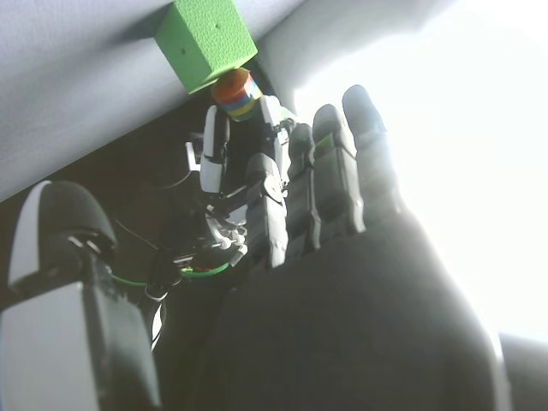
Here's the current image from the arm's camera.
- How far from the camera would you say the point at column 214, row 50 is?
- 261 millimetres
